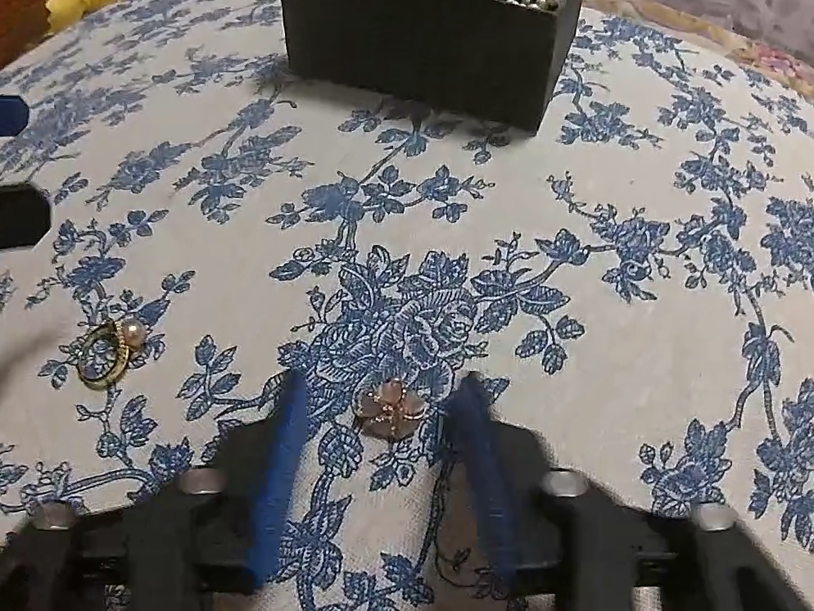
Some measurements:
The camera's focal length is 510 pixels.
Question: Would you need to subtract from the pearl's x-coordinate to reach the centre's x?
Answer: No.

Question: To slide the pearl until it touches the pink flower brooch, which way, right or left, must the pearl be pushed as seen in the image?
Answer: Right.

